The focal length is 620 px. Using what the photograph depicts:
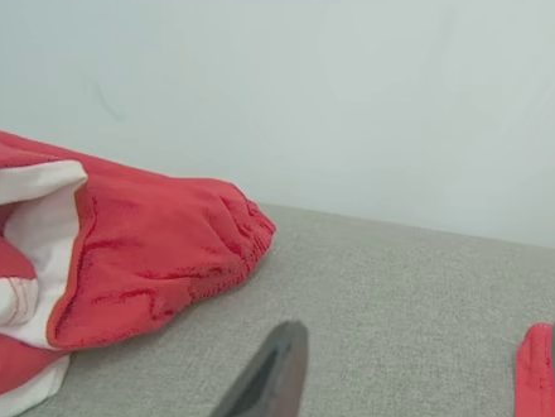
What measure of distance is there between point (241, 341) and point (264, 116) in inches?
14.44

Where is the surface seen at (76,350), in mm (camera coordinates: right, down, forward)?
(-93, 67, 308)

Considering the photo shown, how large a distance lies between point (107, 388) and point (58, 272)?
5.6 cm

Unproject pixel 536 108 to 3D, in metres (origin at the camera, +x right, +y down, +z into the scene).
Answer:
(0.246, -0.099, 0.575)

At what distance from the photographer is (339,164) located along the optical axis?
0.640m

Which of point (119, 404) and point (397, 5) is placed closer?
point (119, 404)

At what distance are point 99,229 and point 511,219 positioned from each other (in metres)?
0.439

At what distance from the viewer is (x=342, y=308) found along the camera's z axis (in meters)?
0.338

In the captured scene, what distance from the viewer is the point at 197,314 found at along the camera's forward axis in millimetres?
334

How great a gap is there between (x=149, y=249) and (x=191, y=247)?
0.065ft

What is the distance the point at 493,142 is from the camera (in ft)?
1.950

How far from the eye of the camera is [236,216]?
35.4 centimetres

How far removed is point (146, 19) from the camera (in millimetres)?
642

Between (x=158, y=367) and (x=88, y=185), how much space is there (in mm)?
91

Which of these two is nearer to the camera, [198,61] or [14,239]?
[14,239]

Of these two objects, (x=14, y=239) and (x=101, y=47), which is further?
(x=101, y=47)

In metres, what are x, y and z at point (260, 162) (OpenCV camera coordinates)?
(-0.013, -0.045, 0.659)

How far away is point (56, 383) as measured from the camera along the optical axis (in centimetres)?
28.3

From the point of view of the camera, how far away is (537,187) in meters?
0.597

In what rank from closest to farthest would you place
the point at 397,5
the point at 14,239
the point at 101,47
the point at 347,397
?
the point at 347,397 → the point at 14,239 → the point at 397,5 → the point at 101,47

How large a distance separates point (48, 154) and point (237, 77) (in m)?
0.338

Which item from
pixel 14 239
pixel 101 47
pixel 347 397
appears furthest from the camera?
pixel 101 47

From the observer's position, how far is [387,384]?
0.905 ft
